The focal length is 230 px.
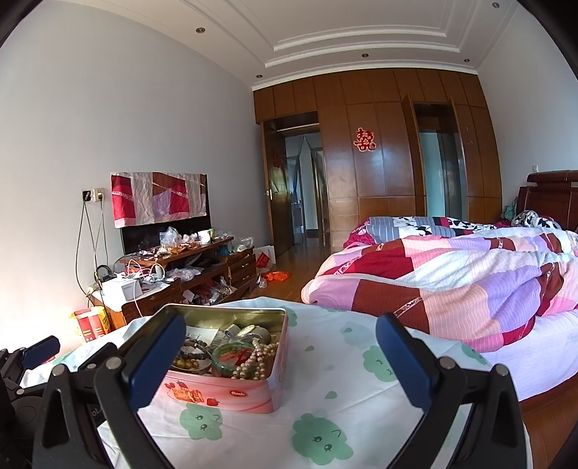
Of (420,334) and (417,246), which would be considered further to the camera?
(417,246)

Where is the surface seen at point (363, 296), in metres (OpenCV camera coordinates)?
(0.178, 0.145, 0.509)

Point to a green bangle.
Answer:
(225, 358)

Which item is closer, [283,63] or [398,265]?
[398,265]

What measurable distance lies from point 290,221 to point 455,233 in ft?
10.336

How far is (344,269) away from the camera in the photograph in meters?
0.844

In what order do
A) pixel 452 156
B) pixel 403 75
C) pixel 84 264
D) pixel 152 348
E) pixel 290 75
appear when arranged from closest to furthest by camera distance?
pixel 152 348, pixel 84 264, pixel 403 75, pixel 452 156, pixel 290 75

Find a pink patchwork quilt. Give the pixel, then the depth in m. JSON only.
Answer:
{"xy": [454, 285], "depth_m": 0.473}

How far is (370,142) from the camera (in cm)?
275.9

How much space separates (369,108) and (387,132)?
0.413m

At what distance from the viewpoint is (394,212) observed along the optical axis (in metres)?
2.802

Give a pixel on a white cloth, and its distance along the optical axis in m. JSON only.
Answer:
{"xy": [323, 397], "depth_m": 0.190}

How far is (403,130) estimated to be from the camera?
2555 mm

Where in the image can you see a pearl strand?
(261, 358)

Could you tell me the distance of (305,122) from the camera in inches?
135.52

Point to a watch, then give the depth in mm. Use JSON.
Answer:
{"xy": [248, 332], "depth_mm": 289}

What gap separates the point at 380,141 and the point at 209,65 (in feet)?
7.846

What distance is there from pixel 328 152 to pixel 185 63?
2.170m

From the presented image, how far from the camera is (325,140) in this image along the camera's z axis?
298.6cm

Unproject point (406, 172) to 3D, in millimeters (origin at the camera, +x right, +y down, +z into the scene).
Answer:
(1544, -823, 2655)

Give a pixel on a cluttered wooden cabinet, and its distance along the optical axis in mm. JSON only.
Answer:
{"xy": [218, 270], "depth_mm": 1703}

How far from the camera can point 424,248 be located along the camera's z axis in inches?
27.84

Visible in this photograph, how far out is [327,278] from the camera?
649mm
